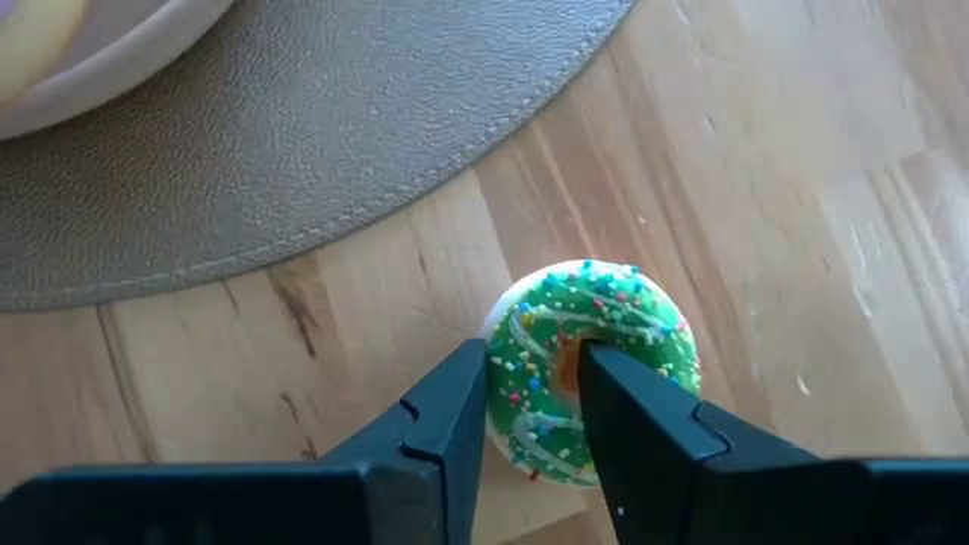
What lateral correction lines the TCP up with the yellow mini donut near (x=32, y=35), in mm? Left: 87 mm
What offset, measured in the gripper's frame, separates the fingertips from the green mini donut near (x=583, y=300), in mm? Right: 8 mm, then up: 16 mm, then back: 4 mm
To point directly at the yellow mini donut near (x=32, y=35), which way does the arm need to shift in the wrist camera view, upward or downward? Up
